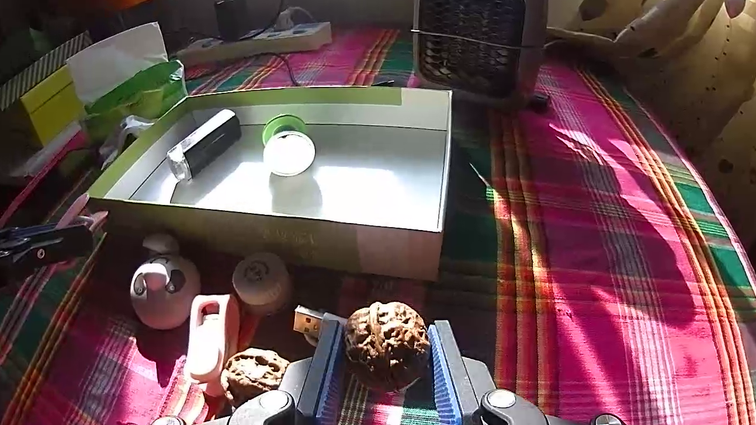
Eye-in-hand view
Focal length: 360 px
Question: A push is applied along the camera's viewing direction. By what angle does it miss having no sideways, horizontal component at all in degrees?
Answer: About 47°

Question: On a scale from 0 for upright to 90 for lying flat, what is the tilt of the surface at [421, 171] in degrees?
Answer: About 89°

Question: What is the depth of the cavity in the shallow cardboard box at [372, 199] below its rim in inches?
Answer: About 1.4 inches

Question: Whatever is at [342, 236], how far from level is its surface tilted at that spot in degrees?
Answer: About 90°

